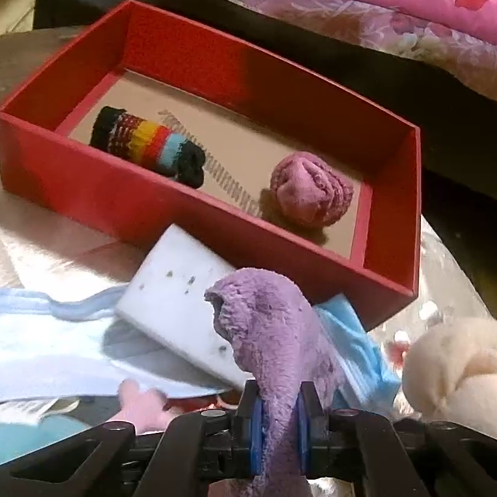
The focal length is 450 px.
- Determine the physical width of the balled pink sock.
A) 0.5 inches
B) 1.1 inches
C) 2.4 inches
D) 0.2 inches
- C
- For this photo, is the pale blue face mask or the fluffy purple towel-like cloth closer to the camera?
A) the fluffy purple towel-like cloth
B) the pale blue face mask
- A
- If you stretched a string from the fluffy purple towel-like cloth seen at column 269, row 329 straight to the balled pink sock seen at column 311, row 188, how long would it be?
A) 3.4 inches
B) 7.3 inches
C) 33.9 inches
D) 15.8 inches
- B
